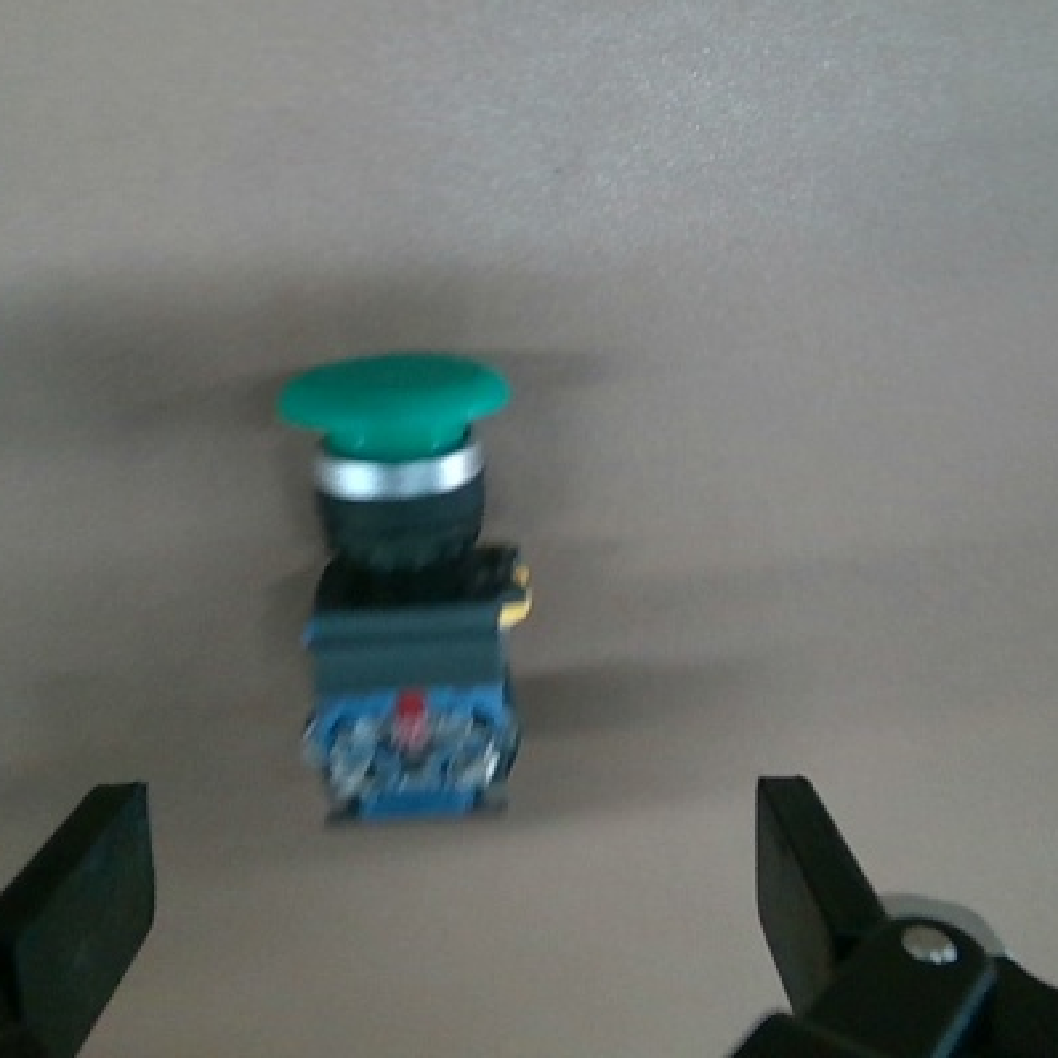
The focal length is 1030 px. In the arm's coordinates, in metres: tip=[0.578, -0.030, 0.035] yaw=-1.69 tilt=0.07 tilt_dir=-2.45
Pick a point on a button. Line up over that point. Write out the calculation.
Button: pixel (410, 610)
Spot straight below the gripper: (454, 740)
Gap right in the image ≈ -0.007 m
Gap up in the image ≈ 0.024 m
Image right, in the arm's axes = (cos(yaw), sin(yaw)) = (cos(-1.69), sin(-1.69)) = (-0.119, -0.993)
Image up, in the arm's axes = (-sin(yaw), cos(yaw)) = (0.993, -0.119)
Move = gap right * image right + gap up * image up = -0.007 * (-0.119, -0.993) + 0.024 * (0.993, -0.119) = (0.025, 0.004) m
Goal = tip + move = (0.578, -0.030) + (0.025, 0.004) = (0.603, -0.026) m
Distance to move = sqrt(0.025^2 + 0.004^2) = 0.025 m
Lined up before the move (within 0.02 m)? 0.025 >= 0.02, so no
